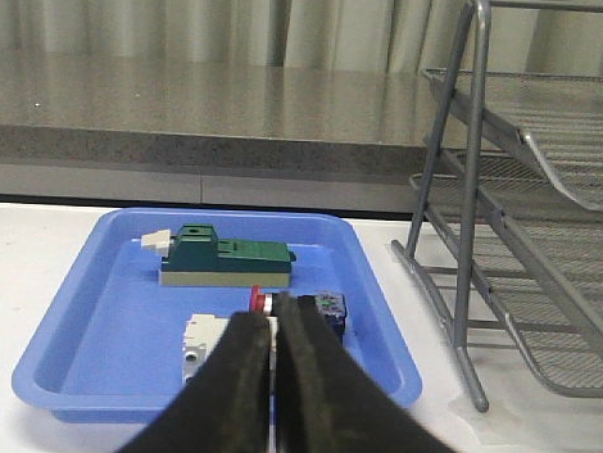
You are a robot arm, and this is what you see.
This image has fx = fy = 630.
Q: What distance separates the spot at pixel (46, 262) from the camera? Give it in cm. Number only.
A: 60.1
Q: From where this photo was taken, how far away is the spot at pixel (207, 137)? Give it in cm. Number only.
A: 71.8
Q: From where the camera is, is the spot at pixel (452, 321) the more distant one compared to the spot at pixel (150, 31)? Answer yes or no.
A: no
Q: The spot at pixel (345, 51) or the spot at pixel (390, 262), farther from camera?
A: spot at pixel (345, 51)
